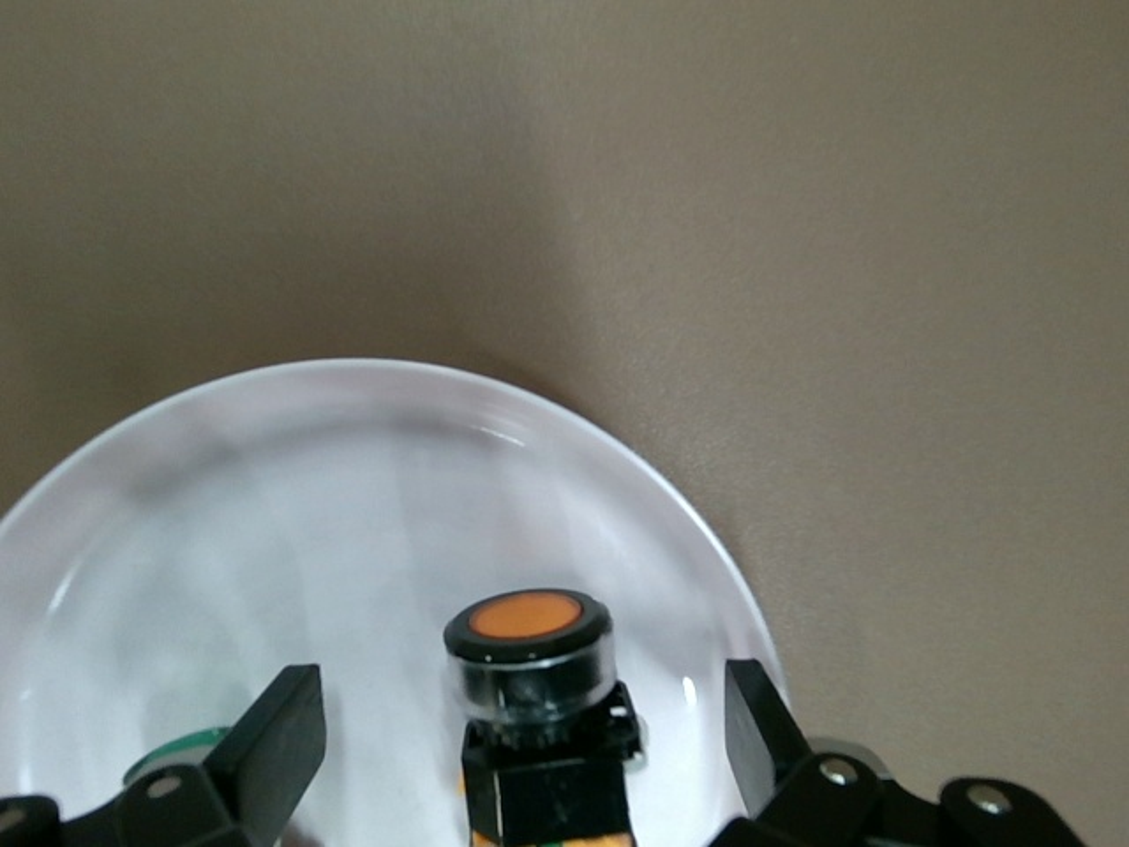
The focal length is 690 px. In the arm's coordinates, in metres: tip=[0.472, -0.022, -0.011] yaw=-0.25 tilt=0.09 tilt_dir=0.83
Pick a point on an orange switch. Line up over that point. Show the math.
Orange switch: pixel (531, 692)
Going straight down, the gripper lands at: (523, 674)
Gap right in the picture ≈ 0.002 m
Gap up in the picture ≈ 0.011 m (as if seen from straight overhead; perspective puts the point's pixel below the landing spot)
Picture right, in the arm's axes = (cos(yaw), sin(yaw)) = (cos(-0.25), sin(-0.25)) = (0.969, -0.247)
Picture up, in the arm's axes = (-sin(yaw), cos(yaw)) = (0.247, 0.969)
Move = gap right · picture right + gap up · picture up = 0.002 · (0.969, -0.247) + 0.011 · (0.247, 0.969) = (0.005, 0.010) m
Goal = tip + move = (0.472, -0.022) + (0.005, 0.010) = (0.477, -0.012) m
Distance to move = √(0.005² + 0.010²) = 0.011 m
Lined up to begin with (within 0.02 m)? 0.011 < 0.02, so yes
